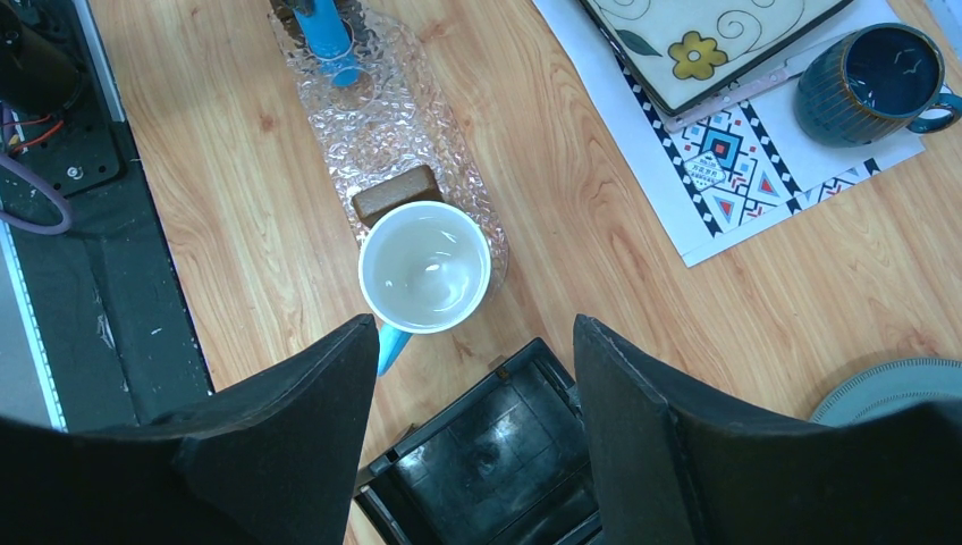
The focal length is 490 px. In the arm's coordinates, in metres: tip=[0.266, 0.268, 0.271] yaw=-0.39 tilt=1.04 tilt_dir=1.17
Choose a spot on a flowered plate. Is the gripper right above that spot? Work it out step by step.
Flowered plate: pixel (690, 42)
Going straight down, the gripper lands at: (465, 342)
Offset right in the picture: about 0.195 m
Offset up in the picture: about 0.254 m
Picture right, in the arm's axes = (cos(yaw), sin(yaw)) = (cos(-0.39), sin(-0.39)) = (0.925, -0.380)
Picture up, in the arm's axes = (-sin(yaw), cos(yaw)) = (0.380, 0.925)
Move = offset right * picture right + offset up * picture up = 0.195 * (0.925, -0.380) + 0.254 * (0.380, 0.925) = (0.277, 0.161) m
Target = tip + move = (0.266, 0.268) + (0.277, 0.161) = (0.543, 0.429) m
Distance to move = sqrt(0.277^2 + 0.161^2) = 0.320 m
Lined up (within 0.02 m)? 0.320 >= 0.02, so no
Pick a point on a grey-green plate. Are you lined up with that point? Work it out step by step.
Grey-green plate: pixel (903, 383)
Going straight down, the gripper lands at: (465, 342)
Offset right in the picture: about 0.343 m
Offset up in the picture: about -0.034 m
Picture right, in the arm's axes = (cos(yaw), sin(yaw)) = (cos(-0.39), sin(-0.39)) = (0.925, -0.380)
Picture up, in the arm's axes = (-sin(yaw), cos(yaw)) = (0.380, 0.925)
Move = offset right * picture right + offset up * picture up = 0.343 * (0.925, -0.380) + (-0.034) * (0.380, 0.925) = (0.304, -0.162) m
Target = tip + move = (0.266, 0.268) + (0.304, -0.162) = (0.570, 0.106) m
Distance to move = sqrt(0.304^2 + (-0.162)^2) = 0.344 m
Lined up (within 0.02 m)? 0.344 >= 0.02, so no
